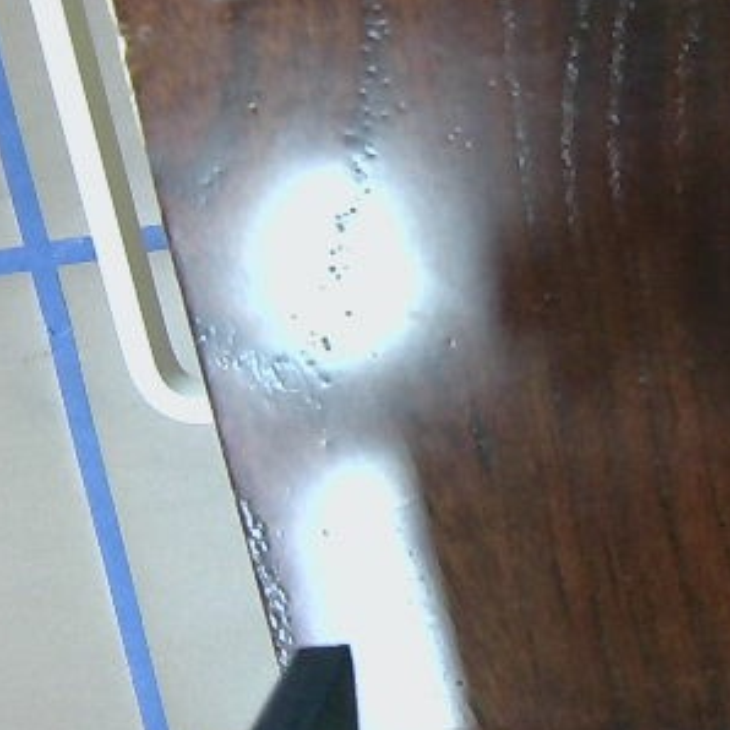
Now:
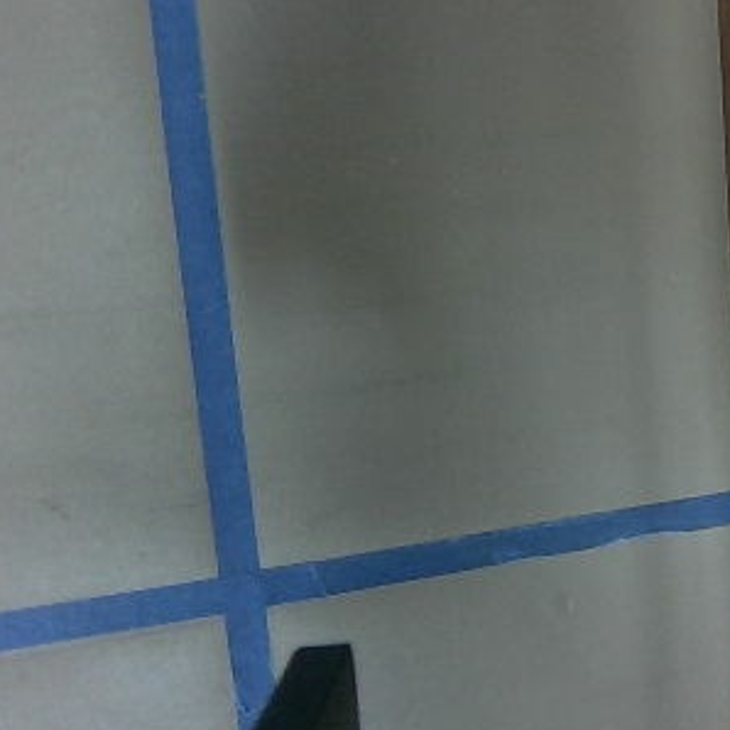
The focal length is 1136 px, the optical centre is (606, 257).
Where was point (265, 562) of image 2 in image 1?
[51, 236]
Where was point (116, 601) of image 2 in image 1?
out of view
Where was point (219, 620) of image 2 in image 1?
[28, 275]
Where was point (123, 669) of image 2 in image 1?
out of view
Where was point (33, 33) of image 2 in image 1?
out of view
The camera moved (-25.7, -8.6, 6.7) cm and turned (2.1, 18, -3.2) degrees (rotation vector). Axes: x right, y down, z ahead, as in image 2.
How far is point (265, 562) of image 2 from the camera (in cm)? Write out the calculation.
Same point in image 1: (51, 236)
Lens distortion: small
Without the rotation = (51, 236) rotated by (-2.1, -18, 3.2) degrees = (-490, 228)
Shift in x = -490 - 265 = -755 px
Pixels from centre = -490 - 606 = -1096 px
Depth = (focal length * move right - pixels from centre * move ahead) / shift = (1136 * (-25.7) - (-1096) * 6.7) / (-755) = (-29195.2 - (-7343.2)) / (-755) = -21852 / (-755) = 28.9 cm
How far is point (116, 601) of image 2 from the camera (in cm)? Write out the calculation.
Same point in image 1: out of view, so can't triangulate
Estimated depth ≈ 28.0 cm
